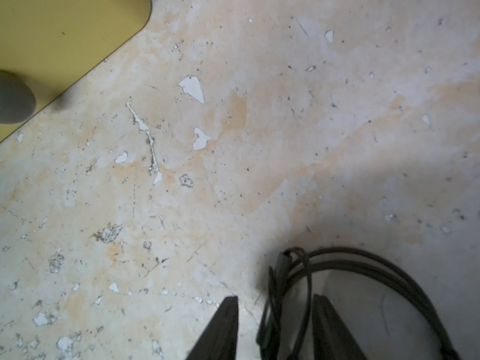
(1) What's the along-axis gap between the gripper tips and the grey ball knob located at (10, 97)? No need to be exact.
Solution: 0.07 m
(2) Gripper-to-grey ball knob located at (10, 97) alignment offset, please. No need to be exact.
Solution: Left by 0.15 m, then up by 0.07 m
